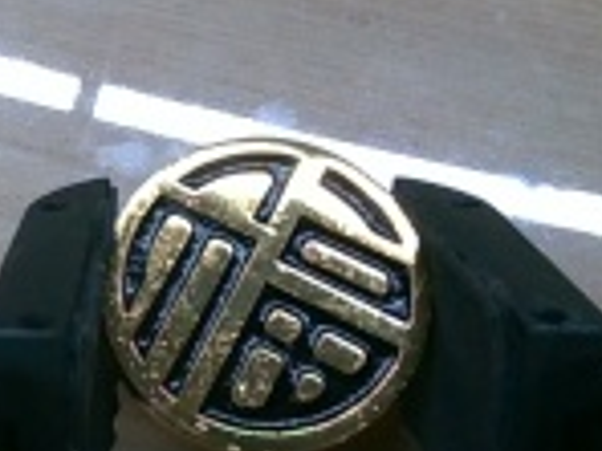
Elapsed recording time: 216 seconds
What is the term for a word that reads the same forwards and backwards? A palindrome
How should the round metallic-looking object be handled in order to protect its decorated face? It should be held gently by its outer rim so that the decorated face is not scratched.
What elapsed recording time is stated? The stated elapsed recording time is 216 seconds.
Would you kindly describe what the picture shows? The picture shows a round, gold-coloured object with a raised design on dark recesses, positioned between two black gripper fingers above a pale, shiny surface with bright reflections.
How far away does the spot at 176,428 sit from the point where this was shot? approximately 0.082 m
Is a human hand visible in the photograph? No, a human hand is not visible in the photograph.
what's the real distance the round gold-and-black medallion seen at 266,298 to the spot at 482,436 approximately 0.023 m
the depth at the round gold-and-black medallion seen at 266,298? approximately 0.085 m
